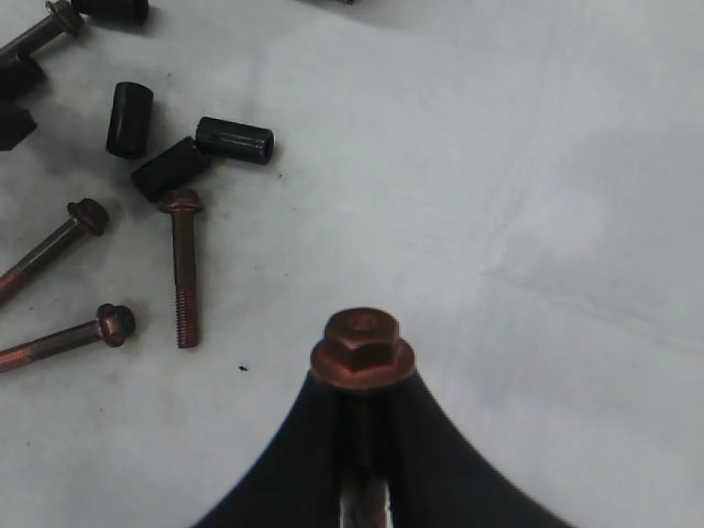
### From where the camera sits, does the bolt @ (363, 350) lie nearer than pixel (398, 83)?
Yes.

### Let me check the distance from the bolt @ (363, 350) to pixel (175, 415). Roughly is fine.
Roughly 18 centimetres.

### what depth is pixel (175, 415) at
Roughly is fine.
Depth: 24 centimetres.

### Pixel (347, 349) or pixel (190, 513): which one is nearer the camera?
Going with pixel (347, 349).

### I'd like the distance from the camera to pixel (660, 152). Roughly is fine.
That's 25 centimetres.

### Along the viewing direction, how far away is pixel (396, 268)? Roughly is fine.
I'd estimate 25 centimetres.

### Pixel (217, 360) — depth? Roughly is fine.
Approximately 25 centimetres.

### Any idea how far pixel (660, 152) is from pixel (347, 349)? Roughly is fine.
Roughly 22 centimetres.

